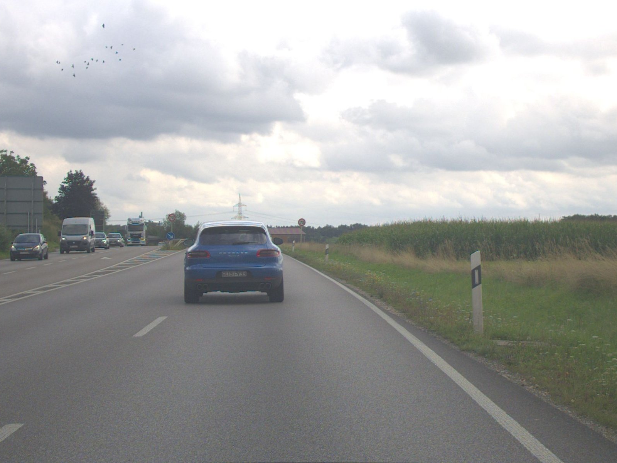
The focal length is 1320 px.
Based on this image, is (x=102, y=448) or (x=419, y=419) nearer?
(x=102, y=448)

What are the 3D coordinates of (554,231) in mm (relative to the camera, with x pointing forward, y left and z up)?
(74539, -13876, 17)

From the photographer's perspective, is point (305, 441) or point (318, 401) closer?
point (305, 441)

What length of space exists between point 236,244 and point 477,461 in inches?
643

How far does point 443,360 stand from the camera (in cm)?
1382

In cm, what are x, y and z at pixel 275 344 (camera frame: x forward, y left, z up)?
(1599, 41, -135)

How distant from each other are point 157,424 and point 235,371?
3.39 metres

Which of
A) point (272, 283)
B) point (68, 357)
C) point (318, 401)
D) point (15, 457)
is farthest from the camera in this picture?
point (272, 283)

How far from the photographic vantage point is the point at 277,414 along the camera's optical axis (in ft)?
33.1

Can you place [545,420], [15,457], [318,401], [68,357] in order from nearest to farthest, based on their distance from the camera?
[15,457]
[545,420]
[318,401]
[68,357]

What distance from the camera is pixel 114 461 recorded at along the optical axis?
27.2 ft

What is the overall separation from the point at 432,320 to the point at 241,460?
11816 mm

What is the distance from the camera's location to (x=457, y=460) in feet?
26.9

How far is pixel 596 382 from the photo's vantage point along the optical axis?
12.5 metres

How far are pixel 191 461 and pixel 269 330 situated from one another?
9905 millimetres

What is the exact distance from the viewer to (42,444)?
887 centimetres

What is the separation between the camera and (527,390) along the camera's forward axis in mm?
11368

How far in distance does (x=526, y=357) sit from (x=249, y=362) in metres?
2.93

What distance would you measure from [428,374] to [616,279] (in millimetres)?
10302

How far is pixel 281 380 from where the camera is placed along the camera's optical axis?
40.4 feet

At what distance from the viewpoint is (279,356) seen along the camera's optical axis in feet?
47.5

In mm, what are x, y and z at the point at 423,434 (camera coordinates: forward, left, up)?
(9154, -798, -1396)

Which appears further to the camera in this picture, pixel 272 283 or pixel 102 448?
pixel 272 283
